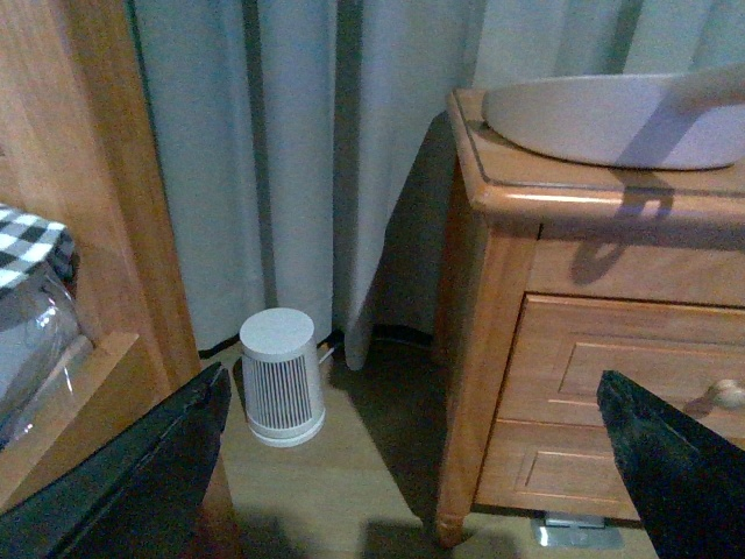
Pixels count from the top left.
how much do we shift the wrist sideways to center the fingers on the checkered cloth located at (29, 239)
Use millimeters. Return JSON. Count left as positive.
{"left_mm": 212}
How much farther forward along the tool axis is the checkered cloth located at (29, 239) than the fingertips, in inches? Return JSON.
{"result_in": 6.8}
